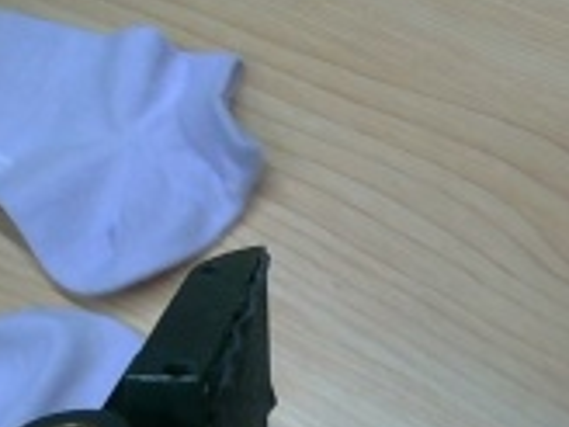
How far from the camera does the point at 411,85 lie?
240 mm

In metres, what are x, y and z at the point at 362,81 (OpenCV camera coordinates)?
(0.026, -0.042, 0.245)

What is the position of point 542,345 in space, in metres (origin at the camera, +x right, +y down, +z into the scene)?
(0.062, 0.031, 0.173)

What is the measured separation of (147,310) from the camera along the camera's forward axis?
207mm

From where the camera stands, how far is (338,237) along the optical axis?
0.682ft

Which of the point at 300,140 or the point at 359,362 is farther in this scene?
the point at 300,140

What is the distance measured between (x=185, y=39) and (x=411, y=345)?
5.95 inches

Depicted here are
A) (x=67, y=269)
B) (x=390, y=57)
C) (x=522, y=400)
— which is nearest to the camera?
(x=522, y=400)

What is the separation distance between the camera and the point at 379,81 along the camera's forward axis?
243mm

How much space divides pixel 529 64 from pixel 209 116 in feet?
0.33

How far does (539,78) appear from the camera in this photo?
229 mm

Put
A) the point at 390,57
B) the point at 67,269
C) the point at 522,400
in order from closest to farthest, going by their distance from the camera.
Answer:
the point at 522,400
the point at 67,269
the point at 390,57

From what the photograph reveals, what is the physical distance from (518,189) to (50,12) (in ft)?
0.66

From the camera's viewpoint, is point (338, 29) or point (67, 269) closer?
point (67, 269)

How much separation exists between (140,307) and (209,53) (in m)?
0.10

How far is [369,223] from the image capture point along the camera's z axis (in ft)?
0.69

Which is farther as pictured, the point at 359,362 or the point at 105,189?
the point at 105,189

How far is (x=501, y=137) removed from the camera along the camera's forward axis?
0.22 metres

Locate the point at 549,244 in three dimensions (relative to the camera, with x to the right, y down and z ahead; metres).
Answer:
(0.069, 0.008, 0.191)

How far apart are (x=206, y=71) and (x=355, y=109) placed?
0.05 m

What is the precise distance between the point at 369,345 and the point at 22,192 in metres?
0.11

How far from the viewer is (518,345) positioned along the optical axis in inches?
6.89

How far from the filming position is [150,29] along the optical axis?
0.868 ft
